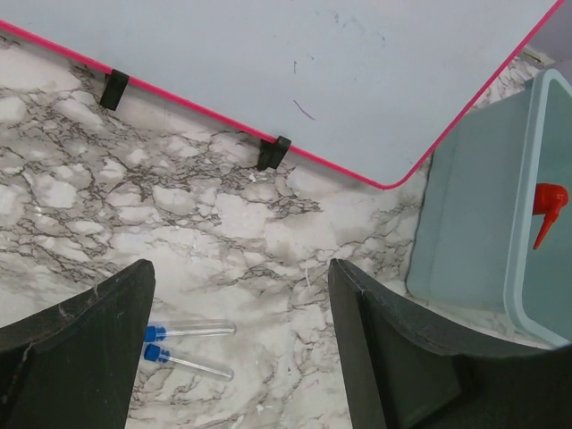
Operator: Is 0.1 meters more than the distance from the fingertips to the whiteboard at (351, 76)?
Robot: No.
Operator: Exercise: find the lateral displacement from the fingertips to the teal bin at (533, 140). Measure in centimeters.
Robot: Around 28.4 centimeters to the right.
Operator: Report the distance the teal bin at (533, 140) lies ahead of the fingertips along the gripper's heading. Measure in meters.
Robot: 0.227 meters ahead.
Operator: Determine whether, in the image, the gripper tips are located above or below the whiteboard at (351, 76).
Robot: In the image, the gripper tips are below the whiteboard at (351, 76).
